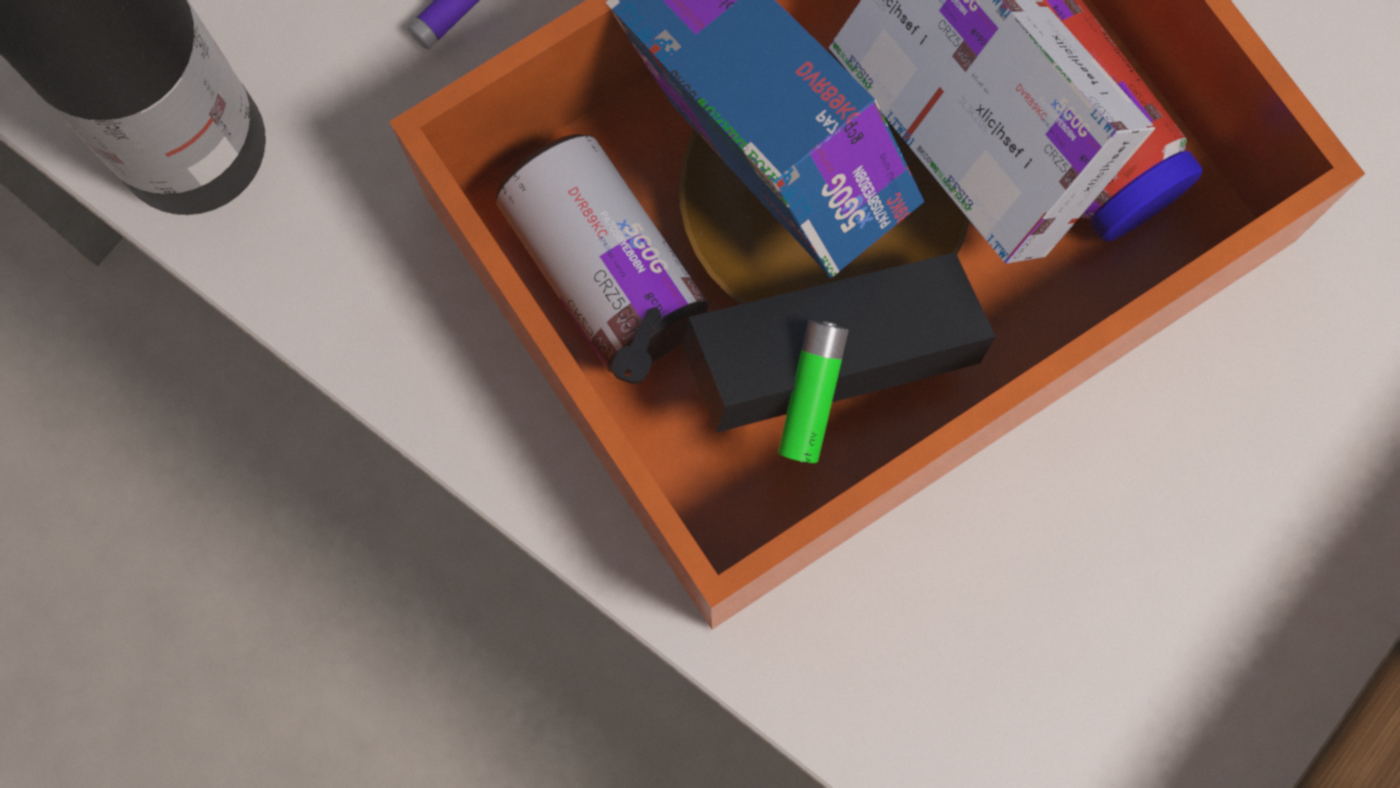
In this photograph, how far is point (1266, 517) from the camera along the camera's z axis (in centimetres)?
105.0

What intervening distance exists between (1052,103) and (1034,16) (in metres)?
0.052

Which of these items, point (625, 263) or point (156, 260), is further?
point (156, 260)

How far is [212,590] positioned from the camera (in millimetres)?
1751

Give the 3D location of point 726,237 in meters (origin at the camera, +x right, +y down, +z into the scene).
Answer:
(0.015, -0.088, 1.071)

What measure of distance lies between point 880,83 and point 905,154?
66 millimetres

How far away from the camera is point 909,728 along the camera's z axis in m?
1.028

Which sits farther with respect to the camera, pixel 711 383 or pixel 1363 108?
pixel 1363 108

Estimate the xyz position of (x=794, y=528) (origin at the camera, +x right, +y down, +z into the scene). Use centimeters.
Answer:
(4.6, 6.6, 93.0)

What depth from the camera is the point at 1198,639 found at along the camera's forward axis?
1037 mm

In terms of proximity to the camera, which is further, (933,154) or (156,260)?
(156,260)

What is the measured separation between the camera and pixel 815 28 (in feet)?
3.642

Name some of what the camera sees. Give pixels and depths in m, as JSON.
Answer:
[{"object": "box", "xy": [778, 118], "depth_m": 0.920}, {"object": "key", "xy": [636, 352], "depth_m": 0.993}]

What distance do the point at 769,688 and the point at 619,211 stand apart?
271mm

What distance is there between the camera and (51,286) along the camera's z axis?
71.40 inches

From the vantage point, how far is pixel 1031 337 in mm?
1070

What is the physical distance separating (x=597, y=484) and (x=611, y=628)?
704mm

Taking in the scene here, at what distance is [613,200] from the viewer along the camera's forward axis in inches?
40.38
